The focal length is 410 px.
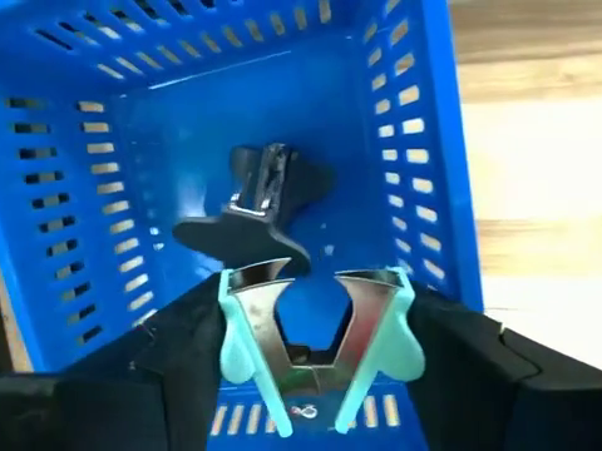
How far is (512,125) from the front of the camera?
141 mm

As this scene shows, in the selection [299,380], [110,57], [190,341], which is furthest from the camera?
[110,57]

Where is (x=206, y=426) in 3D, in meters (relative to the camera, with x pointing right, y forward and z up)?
(-0.020, 0.083, -0.042)

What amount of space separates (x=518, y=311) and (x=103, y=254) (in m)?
0.148

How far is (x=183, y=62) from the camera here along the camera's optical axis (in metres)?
0.137

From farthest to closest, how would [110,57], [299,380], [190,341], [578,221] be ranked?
[578,221] → [110,57] → [299,380] → [190,341]

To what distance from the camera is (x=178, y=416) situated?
65 mm

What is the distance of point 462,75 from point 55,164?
13.4 centimetres

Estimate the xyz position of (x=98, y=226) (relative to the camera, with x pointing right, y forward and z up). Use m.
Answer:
(-0.069, 0.133, 0.000)

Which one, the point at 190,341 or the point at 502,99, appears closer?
the point at 190,341

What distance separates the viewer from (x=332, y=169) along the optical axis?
0.458 feet

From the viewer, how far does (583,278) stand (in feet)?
0.481

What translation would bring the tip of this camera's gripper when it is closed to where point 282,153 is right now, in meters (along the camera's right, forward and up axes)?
(-0.008, 0.021, 0.043)

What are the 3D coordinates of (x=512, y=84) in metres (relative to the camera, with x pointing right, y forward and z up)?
(0.069, 0.138, 0.046)

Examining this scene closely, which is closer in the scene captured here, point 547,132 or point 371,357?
point 371,357

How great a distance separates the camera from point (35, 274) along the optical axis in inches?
4.19

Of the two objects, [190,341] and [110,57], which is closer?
[190,341]

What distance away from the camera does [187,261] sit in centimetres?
15.8

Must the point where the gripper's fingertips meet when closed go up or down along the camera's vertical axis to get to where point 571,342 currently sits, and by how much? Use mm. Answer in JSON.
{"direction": "down", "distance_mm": 22}

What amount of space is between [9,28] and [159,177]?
68 millimetres

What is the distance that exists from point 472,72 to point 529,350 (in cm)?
10.3

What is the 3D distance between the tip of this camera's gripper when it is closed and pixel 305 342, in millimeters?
57

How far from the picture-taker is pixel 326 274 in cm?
15.4

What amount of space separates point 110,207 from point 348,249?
9.1cm

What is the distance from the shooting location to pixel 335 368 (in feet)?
0.298

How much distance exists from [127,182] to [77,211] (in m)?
0.030

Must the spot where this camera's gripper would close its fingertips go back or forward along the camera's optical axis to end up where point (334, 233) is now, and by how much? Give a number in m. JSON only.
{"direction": "forward", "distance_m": 0.041}
